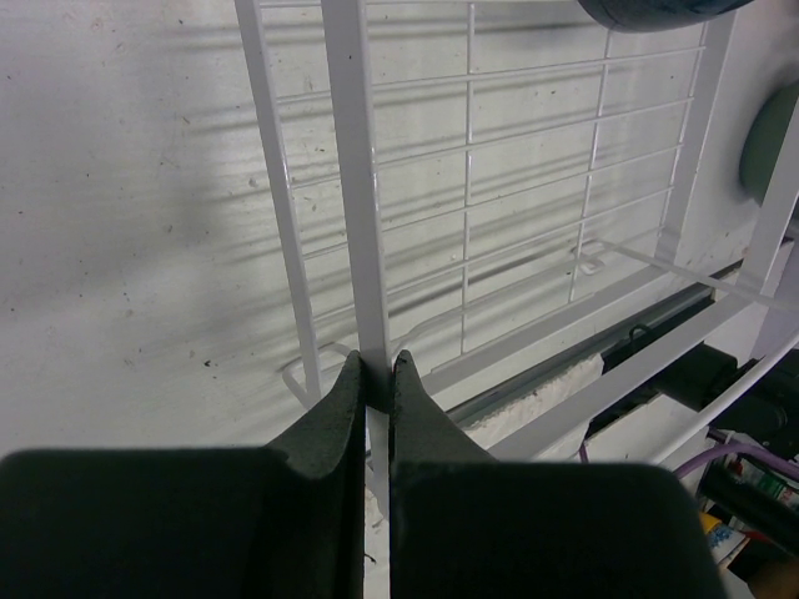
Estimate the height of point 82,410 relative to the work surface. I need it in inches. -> roughly 0.0 in
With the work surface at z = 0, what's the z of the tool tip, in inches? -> roughly 3.5 in
